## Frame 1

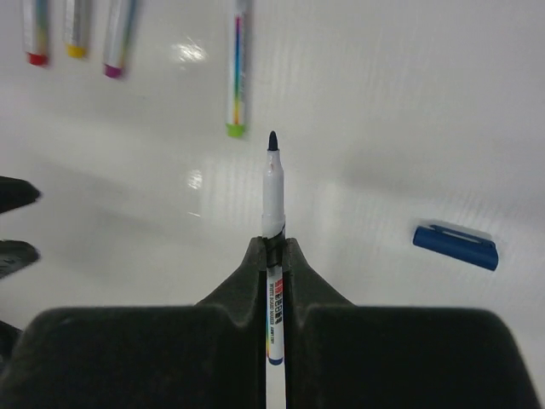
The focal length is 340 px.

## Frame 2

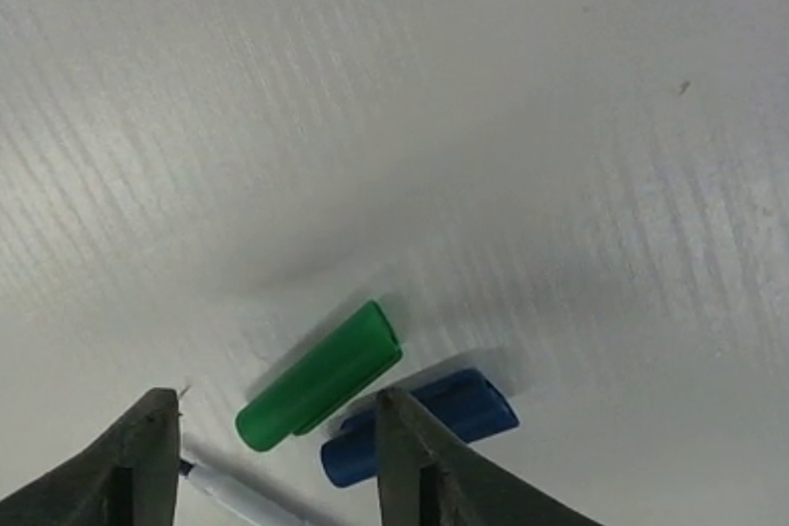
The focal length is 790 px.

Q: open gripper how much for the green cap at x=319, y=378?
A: Around 0.5 in.
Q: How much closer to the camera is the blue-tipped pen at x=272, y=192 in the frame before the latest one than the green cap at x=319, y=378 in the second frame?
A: 1.4 in.
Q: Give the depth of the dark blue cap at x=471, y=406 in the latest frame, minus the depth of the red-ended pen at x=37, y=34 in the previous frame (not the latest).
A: -2.2 in.
